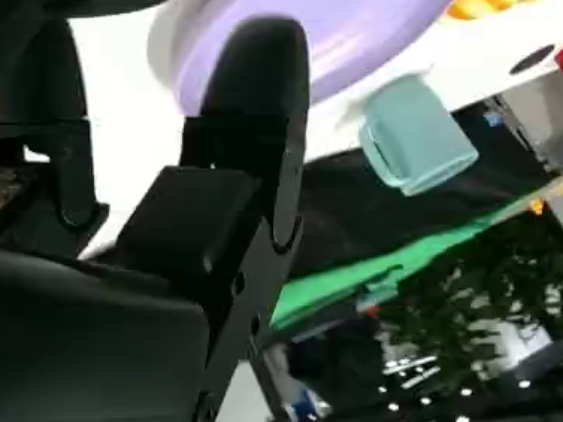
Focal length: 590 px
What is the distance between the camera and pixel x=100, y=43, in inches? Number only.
11.1
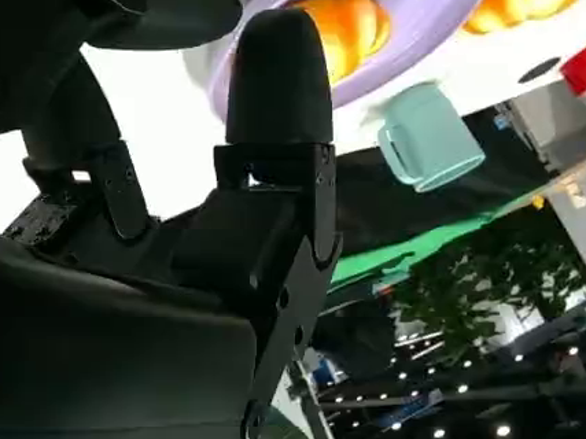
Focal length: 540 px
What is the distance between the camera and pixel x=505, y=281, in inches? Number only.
135.2
